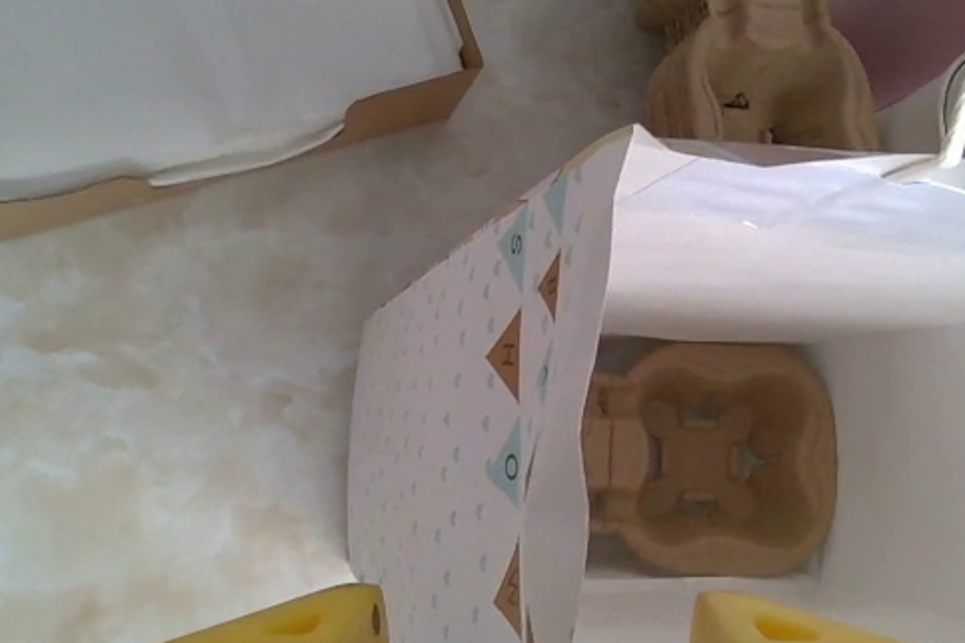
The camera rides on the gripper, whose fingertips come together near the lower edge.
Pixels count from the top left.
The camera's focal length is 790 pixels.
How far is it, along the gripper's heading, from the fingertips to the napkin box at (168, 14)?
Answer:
Around 25.8 cm.
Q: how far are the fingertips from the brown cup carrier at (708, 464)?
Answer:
Around 30.8 cm.
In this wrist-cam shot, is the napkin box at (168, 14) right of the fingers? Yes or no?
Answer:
No.
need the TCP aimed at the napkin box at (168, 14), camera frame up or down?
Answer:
Up.
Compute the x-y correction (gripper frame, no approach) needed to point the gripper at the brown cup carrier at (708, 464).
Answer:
Right 8.3 cm, then down 15.4 cm.
